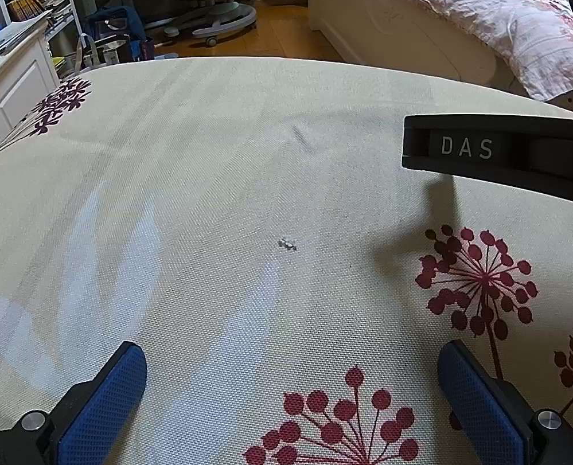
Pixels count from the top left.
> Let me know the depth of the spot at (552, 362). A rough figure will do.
approximately 10 cm
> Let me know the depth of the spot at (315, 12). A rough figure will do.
approximately 179 cm
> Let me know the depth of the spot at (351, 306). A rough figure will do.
approximately 12 cm
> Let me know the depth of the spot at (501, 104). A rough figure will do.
approximately 21 cm
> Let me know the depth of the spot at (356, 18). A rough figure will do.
approximately 131 cm
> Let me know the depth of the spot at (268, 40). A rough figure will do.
approximately 179 cm
